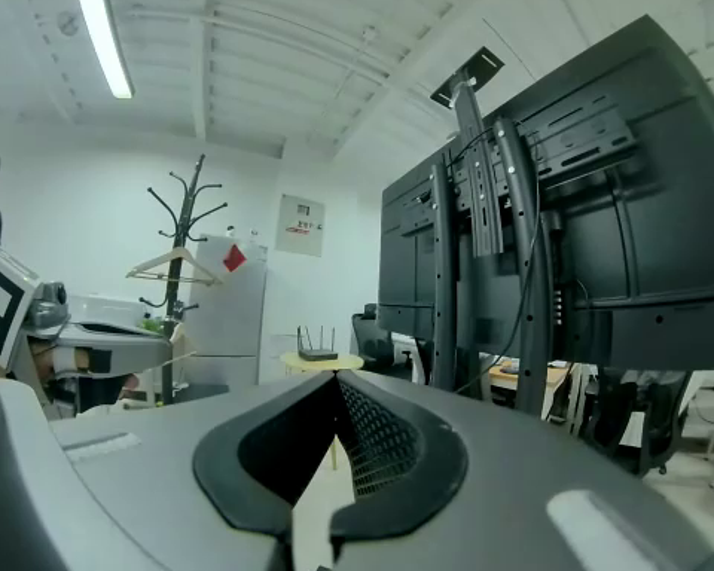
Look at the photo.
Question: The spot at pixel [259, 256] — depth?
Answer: 156 cm

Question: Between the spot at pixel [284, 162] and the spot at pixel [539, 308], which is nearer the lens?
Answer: the spot at pixel [539, 308]

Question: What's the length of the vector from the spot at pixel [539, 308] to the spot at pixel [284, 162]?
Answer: 238 cm

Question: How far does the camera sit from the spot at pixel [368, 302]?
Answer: 253 cm

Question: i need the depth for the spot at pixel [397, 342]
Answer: 243 cm

